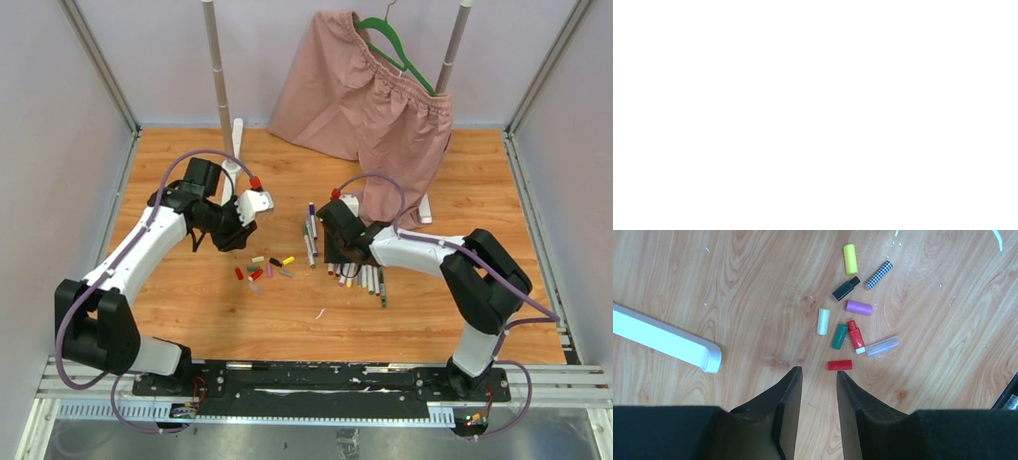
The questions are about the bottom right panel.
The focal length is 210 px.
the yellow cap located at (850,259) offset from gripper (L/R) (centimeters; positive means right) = 3.2
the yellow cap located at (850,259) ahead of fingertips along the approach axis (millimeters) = 139
